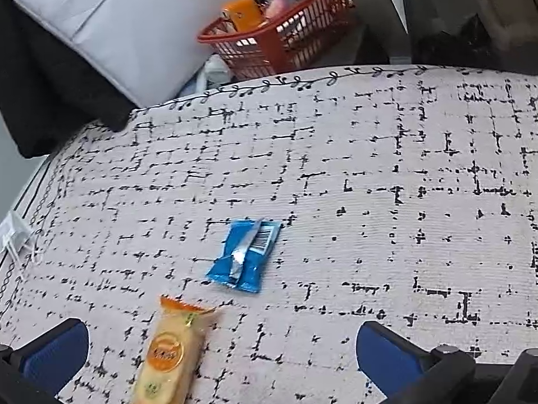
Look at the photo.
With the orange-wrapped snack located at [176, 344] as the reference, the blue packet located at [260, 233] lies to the right in the picture.
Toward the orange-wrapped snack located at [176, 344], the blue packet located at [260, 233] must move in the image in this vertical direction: down.
